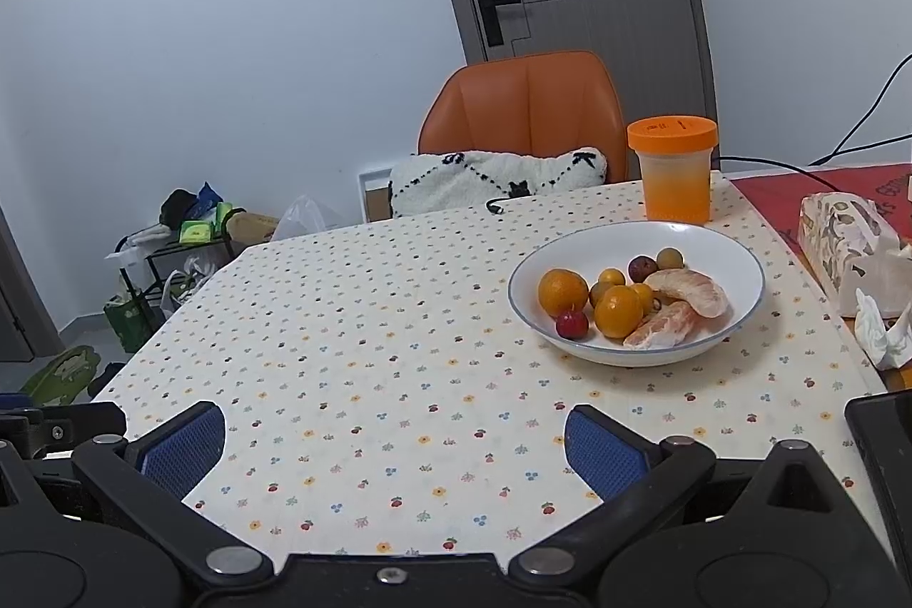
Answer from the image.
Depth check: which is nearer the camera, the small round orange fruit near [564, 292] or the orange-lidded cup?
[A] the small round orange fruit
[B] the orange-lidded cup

A

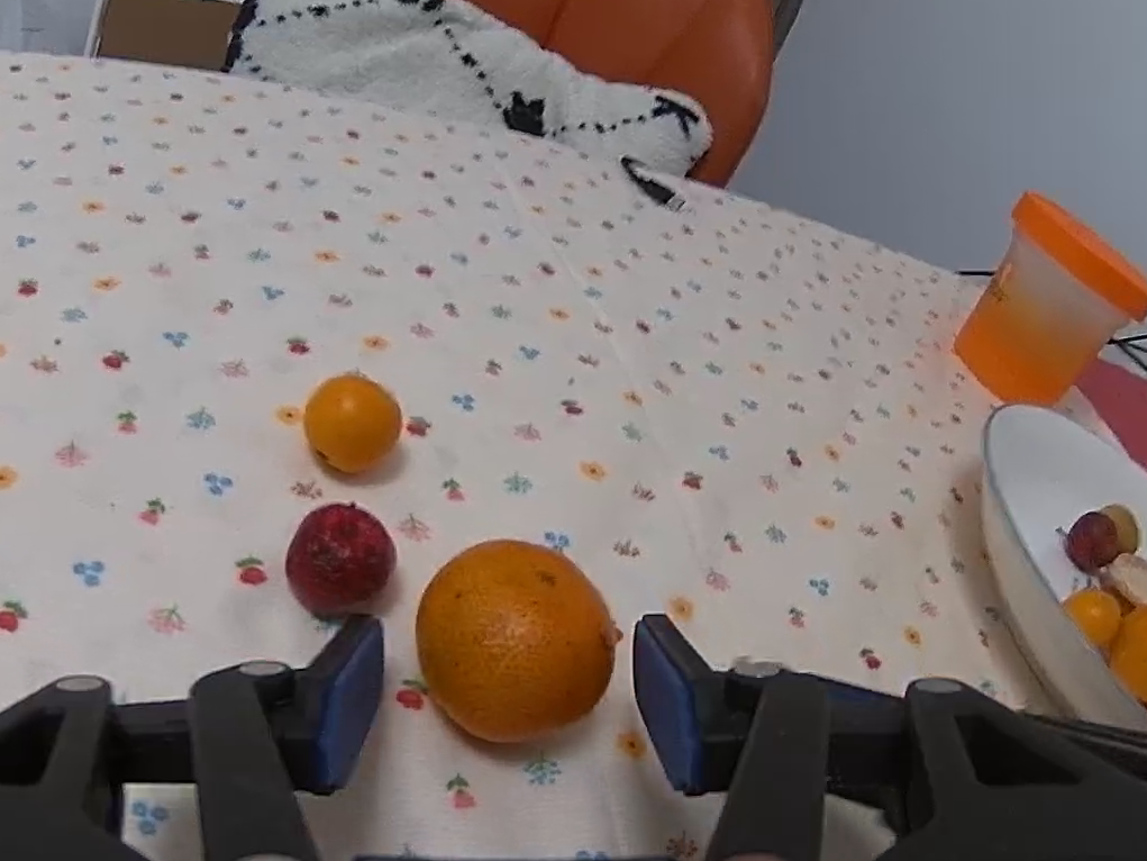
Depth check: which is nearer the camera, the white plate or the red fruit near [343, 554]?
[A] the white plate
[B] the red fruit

B

